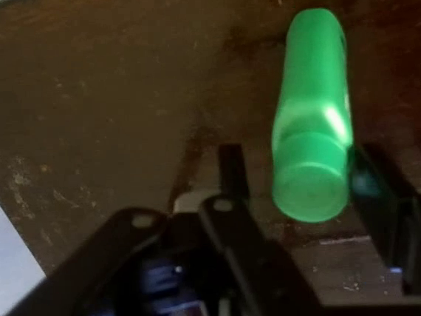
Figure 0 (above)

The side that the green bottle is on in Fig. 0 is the right.
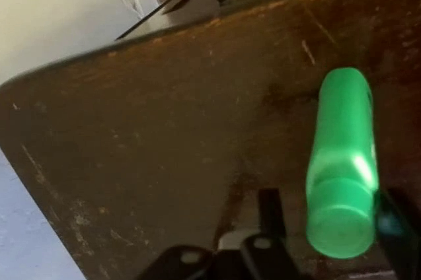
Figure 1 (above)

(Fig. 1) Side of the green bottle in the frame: right.
